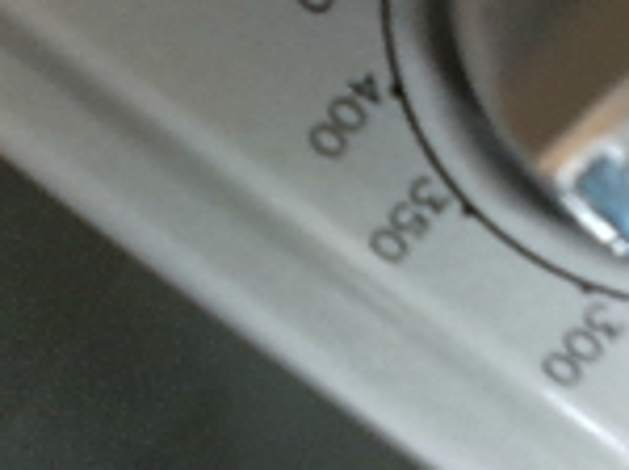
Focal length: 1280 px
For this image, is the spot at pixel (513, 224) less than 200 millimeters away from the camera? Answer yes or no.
Yes
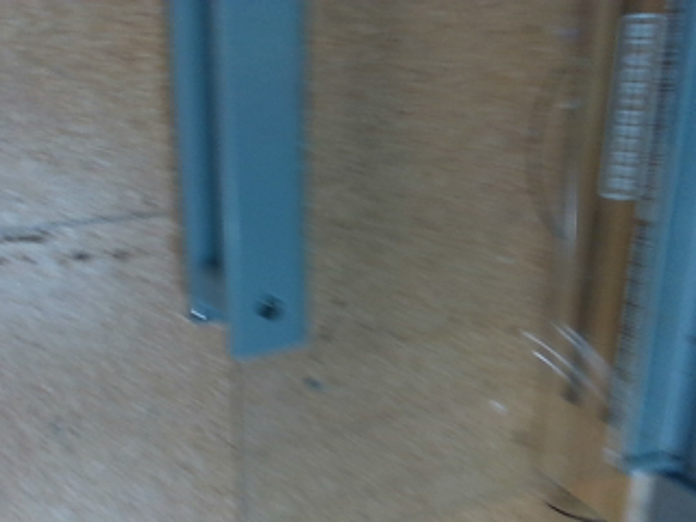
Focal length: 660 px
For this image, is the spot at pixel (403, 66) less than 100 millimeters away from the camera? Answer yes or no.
No
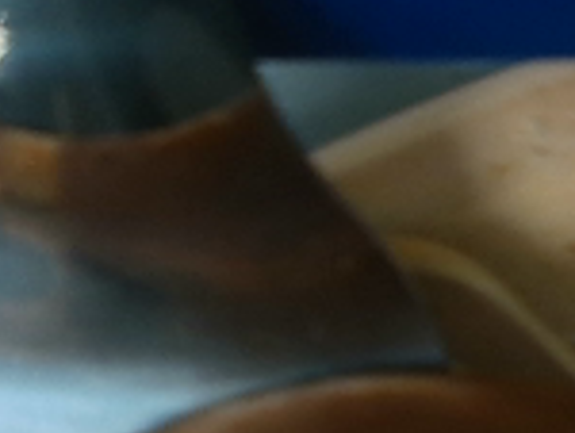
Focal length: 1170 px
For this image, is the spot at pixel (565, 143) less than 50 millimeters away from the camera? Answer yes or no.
No
